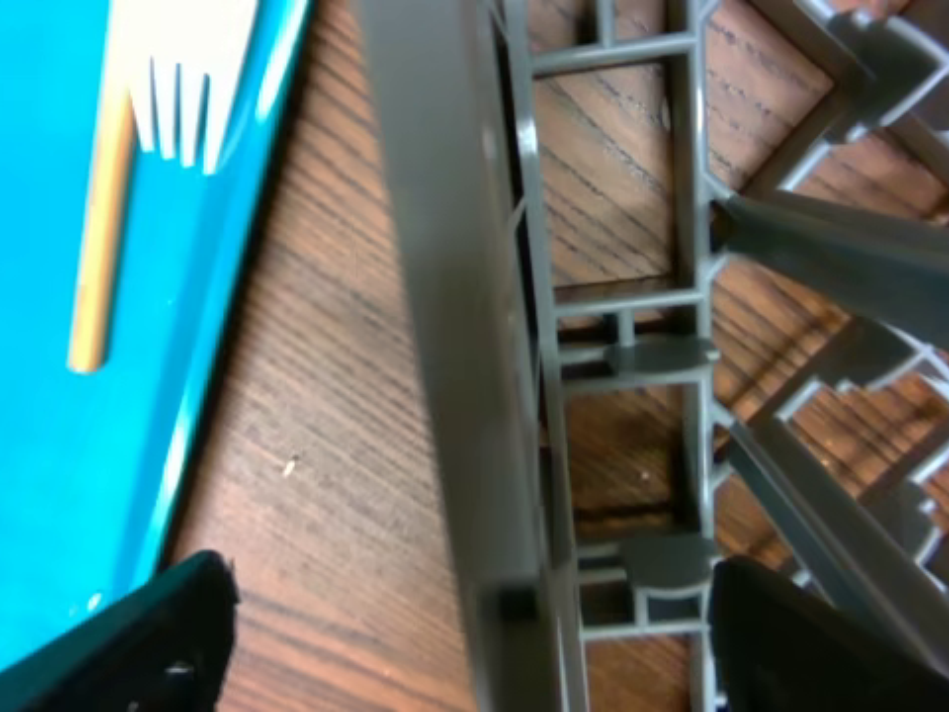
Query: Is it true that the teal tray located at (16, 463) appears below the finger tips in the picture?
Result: no
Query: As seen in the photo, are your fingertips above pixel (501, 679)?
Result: yes
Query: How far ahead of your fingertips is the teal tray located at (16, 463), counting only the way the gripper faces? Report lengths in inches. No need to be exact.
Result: 3 inches
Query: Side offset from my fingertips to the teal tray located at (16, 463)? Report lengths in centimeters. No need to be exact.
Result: 13 centimeters to the left
